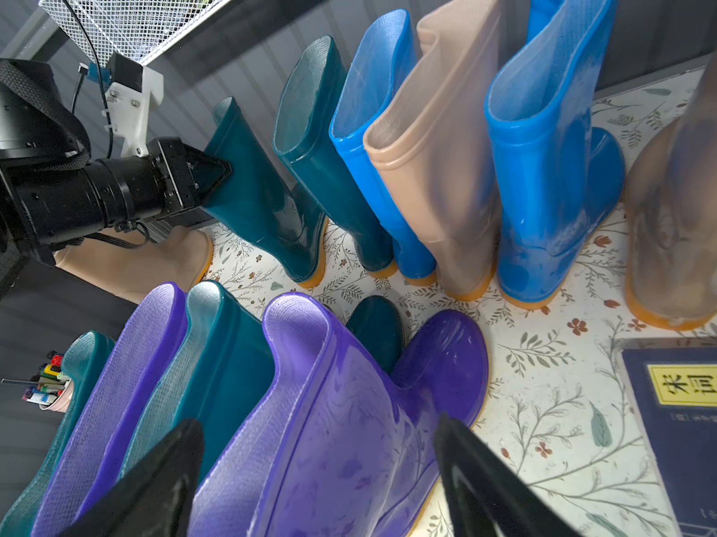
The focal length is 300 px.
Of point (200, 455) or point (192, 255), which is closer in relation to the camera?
point (200, 455)

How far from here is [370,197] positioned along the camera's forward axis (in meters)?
0.28

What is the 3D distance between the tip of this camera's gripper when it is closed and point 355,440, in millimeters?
89

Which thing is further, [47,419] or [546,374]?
[47,419]

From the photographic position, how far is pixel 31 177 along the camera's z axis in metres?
0.19

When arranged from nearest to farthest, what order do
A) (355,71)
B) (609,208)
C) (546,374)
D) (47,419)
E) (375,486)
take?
1. (375,486)
2. (355,71)
3. (546,374)
4. (609,208)
5. (47,419)

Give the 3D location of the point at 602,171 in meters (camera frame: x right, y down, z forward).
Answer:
(0.284, -0.107, 0.391)

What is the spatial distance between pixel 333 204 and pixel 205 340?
0.20 metres

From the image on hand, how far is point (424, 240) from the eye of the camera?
295 mm

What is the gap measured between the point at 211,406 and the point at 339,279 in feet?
1.16

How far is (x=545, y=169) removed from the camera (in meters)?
0.19

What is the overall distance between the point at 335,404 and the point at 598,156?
43.1 cm

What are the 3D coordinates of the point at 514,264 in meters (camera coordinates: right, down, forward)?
(0.147, -0.004, 0.310)

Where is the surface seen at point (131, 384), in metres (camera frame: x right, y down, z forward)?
(-0.159, 0.076, 0.195)

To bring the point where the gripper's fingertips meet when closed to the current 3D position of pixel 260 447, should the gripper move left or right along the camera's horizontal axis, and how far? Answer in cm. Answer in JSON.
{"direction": "left", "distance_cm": 3.5}

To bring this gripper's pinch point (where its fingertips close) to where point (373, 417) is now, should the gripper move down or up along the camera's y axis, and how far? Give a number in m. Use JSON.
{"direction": "down", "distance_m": 0.038}

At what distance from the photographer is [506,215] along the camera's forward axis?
9.76 inches

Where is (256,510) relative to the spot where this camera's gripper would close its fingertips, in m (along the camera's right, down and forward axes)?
(-0.030, 0.041, 0.022)

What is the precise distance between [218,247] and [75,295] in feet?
1.15

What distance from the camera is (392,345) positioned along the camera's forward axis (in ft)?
1.25

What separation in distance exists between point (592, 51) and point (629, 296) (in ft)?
0.81

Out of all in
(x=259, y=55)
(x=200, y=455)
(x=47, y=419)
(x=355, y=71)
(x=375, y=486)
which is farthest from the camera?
(x=47, y=419)

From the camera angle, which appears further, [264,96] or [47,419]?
[47,419]

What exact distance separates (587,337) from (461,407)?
0.15 meters

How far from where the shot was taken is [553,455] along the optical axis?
310mm

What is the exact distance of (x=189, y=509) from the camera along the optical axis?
8.1cm

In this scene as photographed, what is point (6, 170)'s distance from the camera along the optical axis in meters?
0.18
